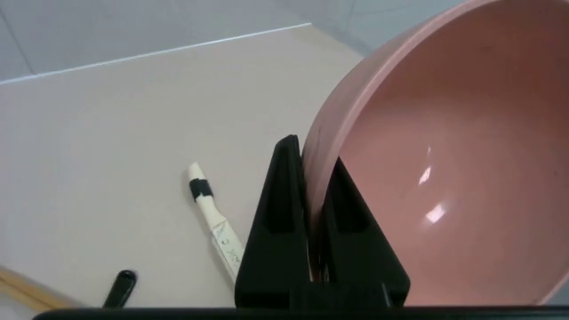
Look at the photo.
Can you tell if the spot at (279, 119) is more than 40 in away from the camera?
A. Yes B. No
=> B
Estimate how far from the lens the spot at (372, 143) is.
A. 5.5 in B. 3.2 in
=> A
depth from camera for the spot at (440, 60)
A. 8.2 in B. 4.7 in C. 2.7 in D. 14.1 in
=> B
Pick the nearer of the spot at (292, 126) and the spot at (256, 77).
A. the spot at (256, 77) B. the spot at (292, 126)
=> B
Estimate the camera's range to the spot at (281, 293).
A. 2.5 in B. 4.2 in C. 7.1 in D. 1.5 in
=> A
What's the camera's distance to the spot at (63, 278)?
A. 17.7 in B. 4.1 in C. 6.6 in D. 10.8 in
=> D
